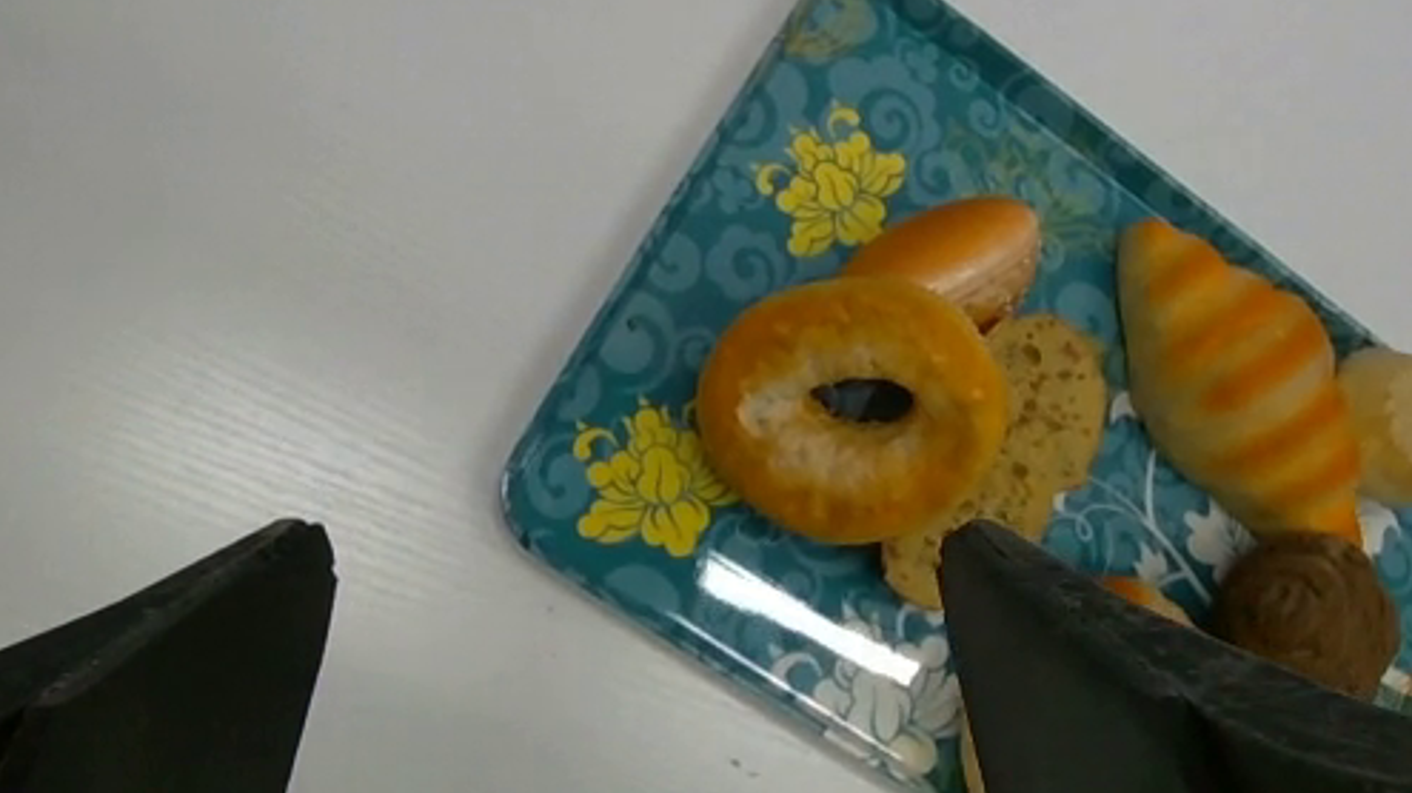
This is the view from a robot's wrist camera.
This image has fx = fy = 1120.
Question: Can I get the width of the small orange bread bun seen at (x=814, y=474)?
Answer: 94 millimeters

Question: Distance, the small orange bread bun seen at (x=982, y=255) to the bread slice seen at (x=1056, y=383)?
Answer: 53 millimeters

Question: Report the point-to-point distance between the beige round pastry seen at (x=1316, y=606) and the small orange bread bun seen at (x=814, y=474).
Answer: 182 millimeters

